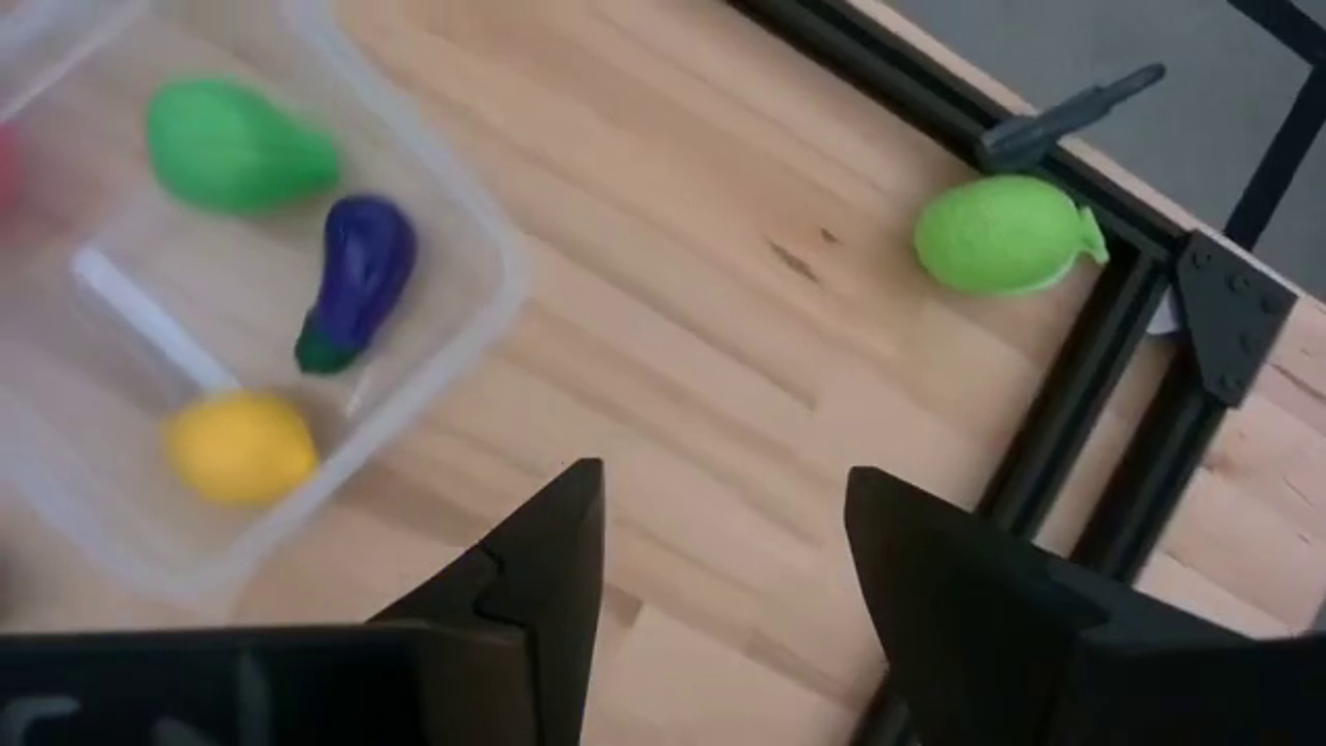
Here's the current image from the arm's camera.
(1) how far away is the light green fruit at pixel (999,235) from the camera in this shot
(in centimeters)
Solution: About 27.9 centimeters.
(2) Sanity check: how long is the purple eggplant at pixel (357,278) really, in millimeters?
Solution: It measures roughly 71 millimeters.
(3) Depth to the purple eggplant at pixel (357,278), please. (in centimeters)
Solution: Its depth is about 25.5 centimeters.
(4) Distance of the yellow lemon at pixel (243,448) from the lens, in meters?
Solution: 0.244 meters, roughly.
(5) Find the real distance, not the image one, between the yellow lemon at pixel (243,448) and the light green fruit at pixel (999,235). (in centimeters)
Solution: ~30.7 centimeters
